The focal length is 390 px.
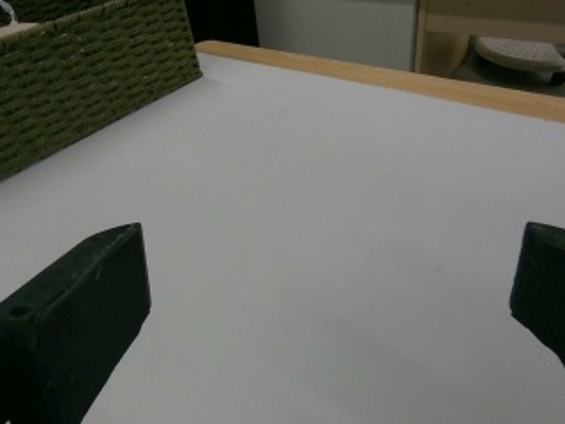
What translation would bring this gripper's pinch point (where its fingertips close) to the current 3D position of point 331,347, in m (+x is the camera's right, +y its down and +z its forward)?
(0.016, 0.070, 0.105)

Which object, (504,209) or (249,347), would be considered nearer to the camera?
(249,347)

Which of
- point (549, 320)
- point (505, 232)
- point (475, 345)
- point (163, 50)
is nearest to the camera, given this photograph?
point (549, 320)

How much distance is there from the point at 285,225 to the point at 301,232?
0.60 inches

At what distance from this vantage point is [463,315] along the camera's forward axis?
0.220 m

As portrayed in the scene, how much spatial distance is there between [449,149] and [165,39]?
0.368 metres

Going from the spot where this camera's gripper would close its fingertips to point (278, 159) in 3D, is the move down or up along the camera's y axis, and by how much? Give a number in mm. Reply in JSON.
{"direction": "up", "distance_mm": 56}

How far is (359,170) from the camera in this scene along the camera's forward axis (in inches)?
13.24

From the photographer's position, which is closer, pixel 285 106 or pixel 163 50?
pixel 285 106

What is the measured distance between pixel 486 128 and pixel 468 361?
0.243m

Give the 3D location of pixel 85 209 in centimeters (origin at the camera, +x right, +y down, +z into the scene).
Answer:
(-17.6, -0.2, 34.9)

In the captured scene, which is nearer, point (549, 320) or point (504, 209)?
point (549, 320)

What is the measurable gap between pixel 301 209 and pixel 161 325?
0.134 meters

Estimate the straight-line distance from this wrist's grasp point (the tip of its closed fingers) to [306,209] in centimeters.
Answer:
19.6

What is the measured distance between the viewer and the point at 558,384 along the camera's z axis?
0.606 ft

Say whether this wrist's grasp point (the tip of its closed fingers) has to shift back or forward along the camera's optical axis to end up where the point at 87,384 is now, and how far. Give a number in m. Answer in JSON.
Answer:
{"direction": "back", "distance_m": 0.042}

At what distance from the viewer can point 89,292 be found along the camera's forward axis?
7.0 centimetres

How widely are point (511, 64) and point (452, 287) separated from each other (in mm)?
1752

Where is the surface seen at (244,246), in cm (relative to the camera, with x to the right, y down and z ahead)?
(-2.8, 2.6, 28.8)

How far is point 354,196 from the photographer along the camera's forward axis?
311mm

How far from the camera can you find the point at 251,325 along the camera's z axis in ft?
0.770

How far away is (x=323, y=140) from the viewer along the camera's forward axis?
0.380 m

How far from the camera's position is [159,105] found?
0.495m

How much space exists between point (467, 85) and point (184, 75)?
368 millimetres

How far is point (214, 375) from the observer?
0.215 meters

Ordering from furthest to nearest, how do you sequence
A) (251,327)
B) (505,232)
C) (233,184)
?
1. (233,184)
2. (505,232)
3. (251,327)

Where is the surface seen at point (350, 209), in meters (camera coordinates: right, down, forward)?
(0.054, -0.002, 0.301)
